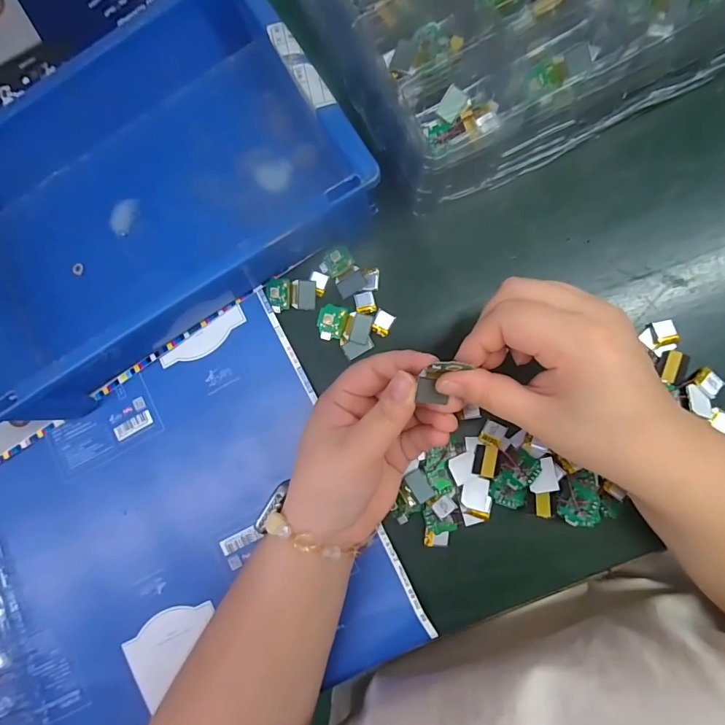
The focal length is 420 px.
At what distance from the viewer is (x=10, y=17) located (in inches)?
15.95

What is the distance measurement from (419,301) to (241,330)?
137mm

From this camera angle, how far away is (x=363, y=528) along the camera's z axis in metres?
0.26

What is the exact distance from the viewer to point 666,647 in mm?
210

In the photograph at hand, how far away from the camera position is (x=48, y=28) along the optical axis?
40.0cm

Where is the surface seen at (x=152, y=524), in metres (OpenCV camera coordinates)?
(-0.161, 0.125, 0.326)

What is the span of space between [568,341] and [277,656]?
0.745 feet

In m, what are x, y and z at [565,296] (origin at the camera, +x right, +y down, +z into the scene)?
(0.101, -0.033, 0.210)

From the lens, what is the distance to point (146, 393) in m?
0.33

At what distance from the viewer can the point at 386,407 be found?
232mm

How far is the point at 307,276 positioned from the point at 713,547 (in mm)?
294

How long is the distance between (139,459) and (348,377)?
193mm

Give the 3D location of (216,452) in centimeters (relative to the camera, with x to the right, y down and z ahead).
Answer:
(-11.2, 6.9, 32.6)

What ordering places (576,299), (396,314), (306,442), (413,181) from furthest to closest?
(396,314)
(413,181)
(306,442)
(576,299)

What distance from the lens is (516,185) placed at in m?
0.32

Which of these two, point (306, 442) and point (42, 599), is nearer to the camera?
point (306, 442)

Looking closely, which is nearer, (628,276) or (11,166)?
(628,276)

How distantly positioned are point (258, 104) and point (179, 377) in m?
0.22

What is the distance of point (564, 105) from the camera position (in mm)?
267

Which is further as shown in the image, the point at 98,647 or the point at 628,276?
the point at 98,647

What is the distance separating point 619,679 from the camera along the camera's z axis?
7.60 inches

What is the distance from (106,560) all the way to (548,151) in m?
0.44

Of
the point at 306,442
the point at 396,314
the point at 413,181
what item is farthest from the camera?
the point at 396,314
